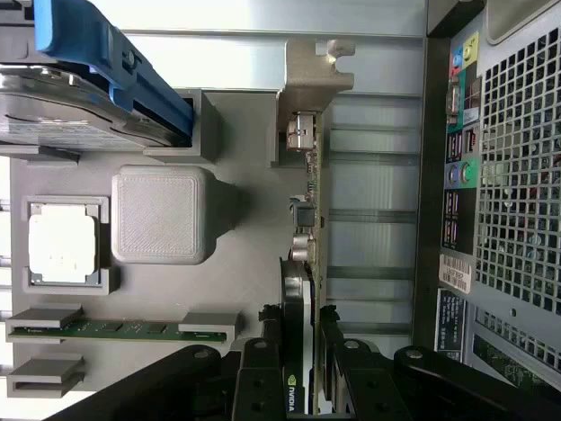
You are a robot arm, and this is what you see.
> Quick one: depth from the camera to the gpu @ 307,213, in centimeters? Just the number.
15.8
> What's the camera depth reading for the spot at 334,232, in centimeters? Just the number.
24.7
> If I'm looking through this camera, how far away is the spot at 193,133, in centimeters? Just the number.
20.1
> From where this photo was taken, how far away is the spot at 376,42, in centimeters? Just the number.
24.0
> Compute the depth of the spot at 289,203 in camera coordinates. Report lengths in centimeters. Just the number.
24.2
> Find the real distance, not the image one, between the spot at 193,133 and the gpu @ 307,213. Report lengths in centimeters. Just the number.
8.7
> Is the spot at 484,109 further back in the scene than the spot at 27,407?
no
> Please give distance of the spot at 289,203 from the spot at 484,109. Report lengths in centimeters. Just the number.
12.6
